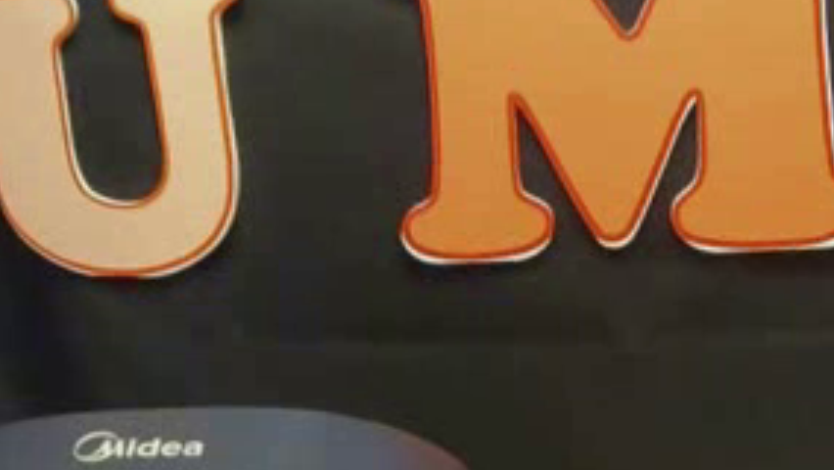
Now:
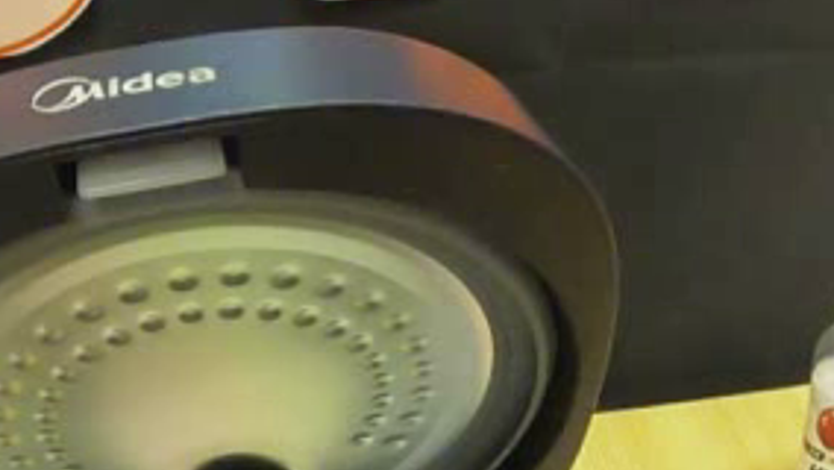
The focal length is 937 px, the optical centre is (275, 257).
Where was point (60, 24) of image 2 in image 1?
[197, 254]
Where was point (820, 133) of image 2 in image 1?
out of view
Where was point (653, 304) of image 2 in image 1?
out of view
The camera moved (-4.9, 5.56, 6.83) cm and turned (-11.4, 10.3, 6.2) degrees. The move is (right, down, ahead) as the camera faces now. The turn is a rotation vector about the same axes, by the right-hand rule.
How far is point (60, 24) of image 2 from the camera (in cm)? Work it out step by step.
Same point in image 1: (197, 254)
Lens distortion: too large to triangulate
Depth ≈ 66.7 cm
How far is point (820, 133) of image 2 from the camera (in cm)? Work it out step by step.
Same point in image 1: out of view, so can't triangulate
Depth ≈ 60.8 cm
